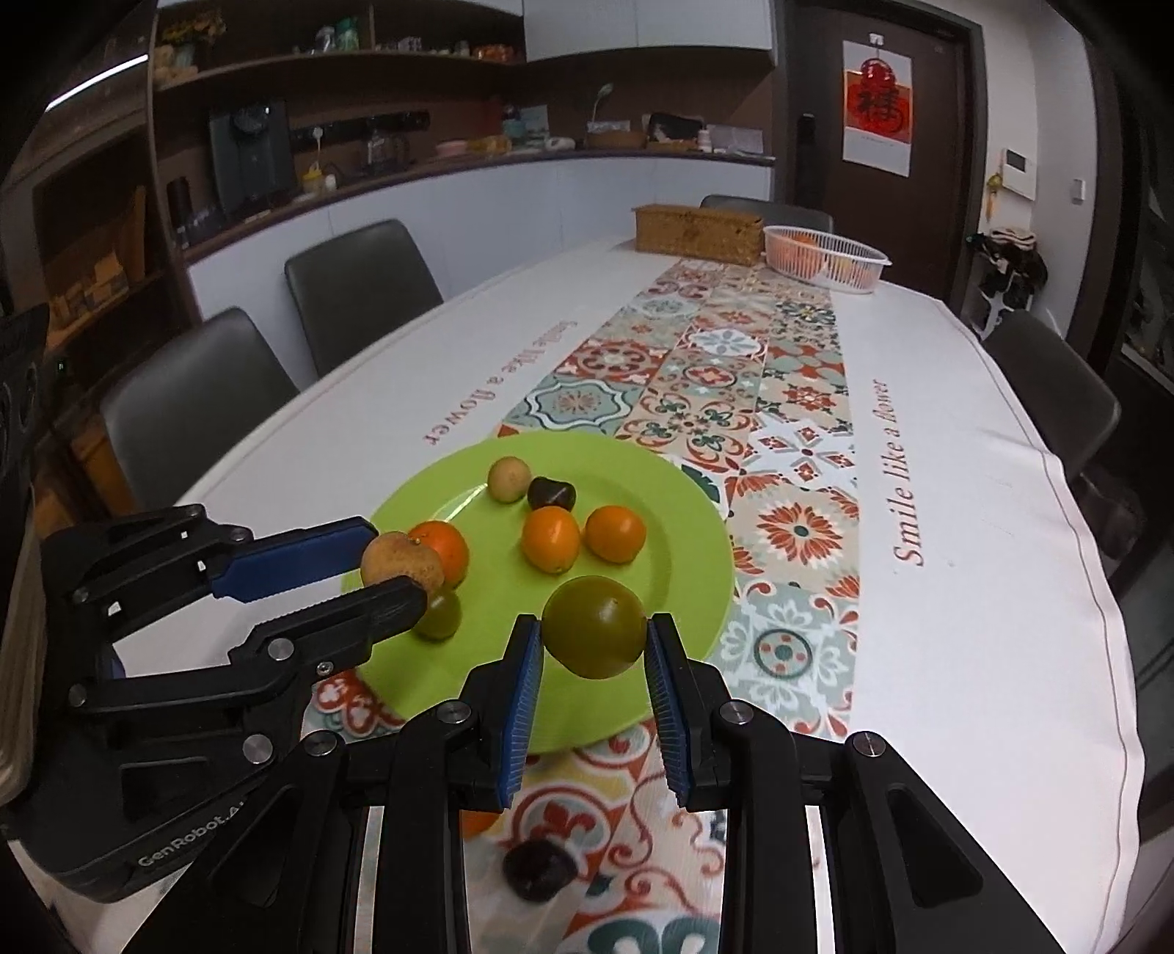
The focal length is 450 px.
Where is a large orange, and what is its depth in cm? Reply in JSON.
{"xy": [438, 534], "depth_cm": 23.2}
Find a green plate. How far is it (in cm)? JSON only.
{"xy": [682, 574], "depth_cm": 23.3}
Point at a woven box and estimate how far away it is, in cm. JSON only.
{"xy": [670, 230], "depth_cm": 77.6}
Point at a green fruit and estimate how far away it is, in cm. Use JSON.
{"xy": [593, 621], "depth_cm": 11.5}
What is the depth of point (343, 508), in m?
0.31
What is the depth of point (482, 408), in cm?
39.5
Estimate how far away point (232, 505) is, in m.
0.32
